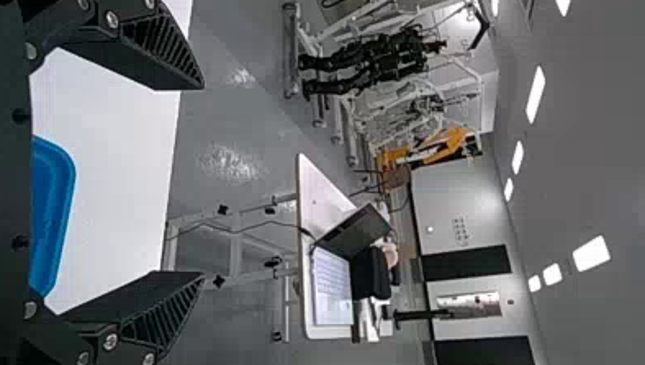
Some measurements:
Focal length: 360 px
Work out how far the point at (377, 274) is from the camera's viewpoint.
Roughly 54.4 inches.
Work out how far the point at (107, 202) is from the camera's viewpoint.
Roughly 16.9 inches.
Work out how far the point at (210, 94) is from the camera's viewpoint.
Roughly 81.6 inches.
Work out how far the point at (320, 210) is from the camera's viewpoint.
Roughly 50.8 inches.
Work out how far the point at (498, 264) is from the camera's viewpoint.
Roughly 306.8 inches.
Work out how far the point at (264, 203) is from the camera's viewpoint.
Roughly 51.7 inches.
